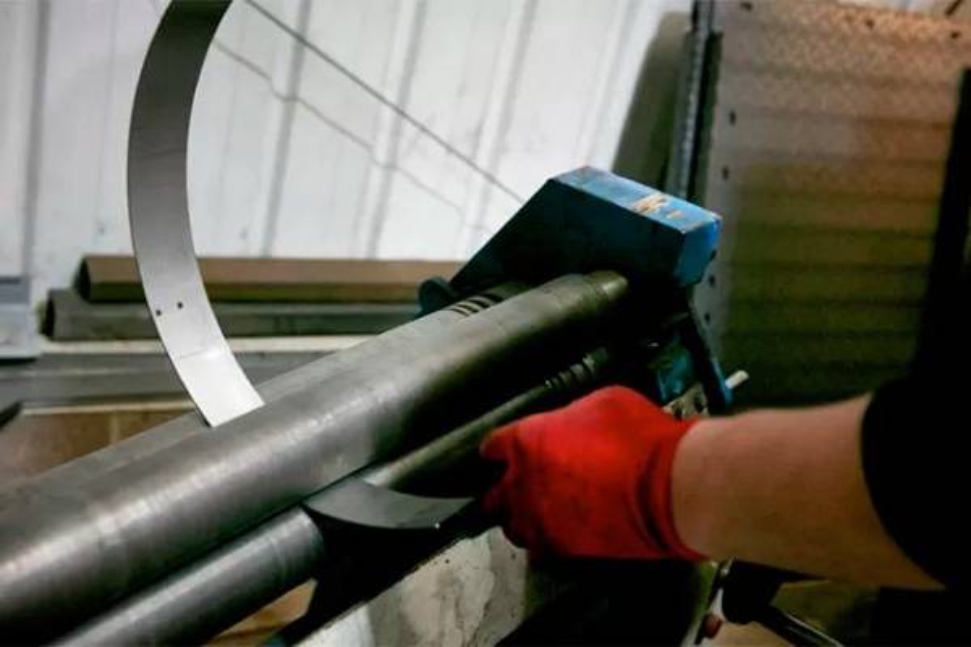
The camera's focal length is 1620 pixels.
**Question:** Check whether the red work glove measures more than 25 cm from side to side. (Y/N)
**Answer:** N.

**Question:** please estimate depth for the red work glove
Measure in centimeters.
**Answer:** The depth is 98.0 cm.

